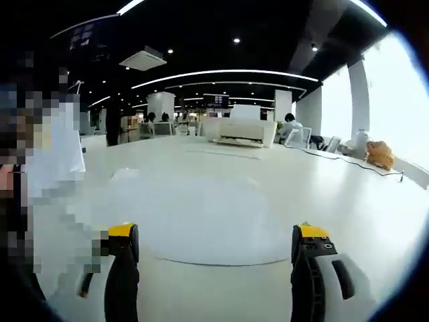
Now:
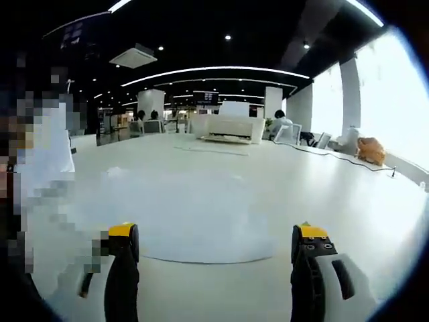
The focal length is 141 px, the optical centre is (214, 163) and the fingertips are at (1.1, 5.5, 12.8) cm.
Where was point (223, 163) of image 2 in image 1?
[236, 166]
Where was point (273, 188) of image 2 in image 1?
[285, 192]
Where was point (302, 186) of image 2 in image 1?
[312, 190]
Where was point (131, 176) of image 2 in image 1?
[139, 178]
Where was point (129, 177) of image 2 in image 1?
[137, 178]
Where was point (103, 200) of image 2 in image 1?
[112, 202]
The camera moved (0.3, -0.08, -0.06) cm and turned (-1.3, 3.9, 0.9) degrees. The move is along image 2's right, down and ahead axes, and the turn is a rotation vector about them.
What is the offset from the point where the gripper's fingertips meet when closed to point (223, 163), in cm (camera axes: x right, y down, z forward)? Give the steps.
In image 1: (236, 166)
Lens distortion: small
With the camera's turn undone = (236, 166) rotated by (1.3, -3.9, -0.9) degrees = (226, 163)
Parallax in x = 226 - 223 = 3 px, too small to triangulate
Depth by eye ~ 37.4 cm
Right of the camera = (x - centre x) * depth / focal length = (223 - 214) * 37.4 / 141 = 2.4 cm
Down from the camera = (y - centre y) * depth / focal length = (163 - 163) * 37.4 / 141 = 0.0 cm
Offset = (right, down, depth) - fingertips = (2.4, 0.0, 37.4) - (1.1, 5.5, 12.8) = (1.3, -5.5, 24.6) cm
Between the fingers? no
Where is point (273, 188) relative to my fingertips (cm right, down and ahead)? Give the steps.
In image 1: (285, 192)
Lens distortion: too large to triangulate
Depth by eye ~ 23.4 cm
Right of the camera ~ 10.4 cm
Down from the camera ~ 4.6 cm
Offset = (right, down, depth) - fingertips = (10.4, 4.6, 23.4) - (1.1, 5.5, 12.8) = (9.3, -0.9, 10.6) cm
Between the fingers? no
